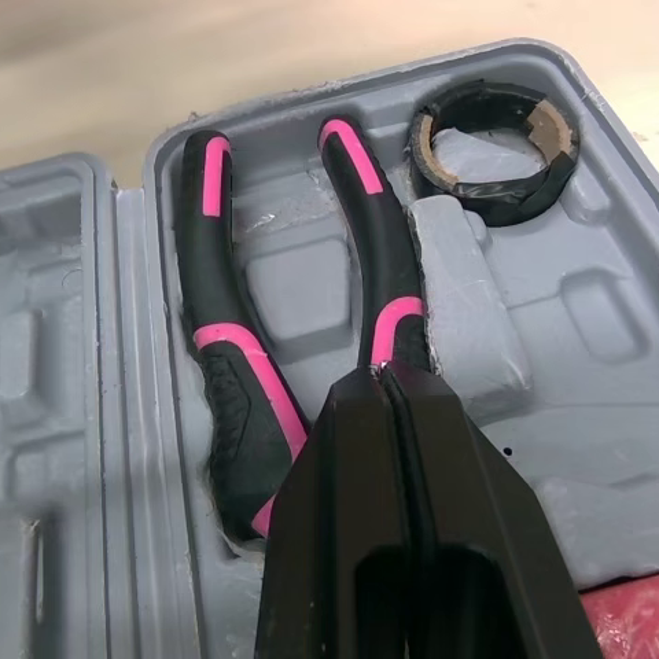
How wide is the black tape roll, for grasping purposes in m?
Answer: about 0.044 m
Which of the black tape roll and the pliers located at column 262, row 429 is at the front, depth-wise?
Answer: the pliers
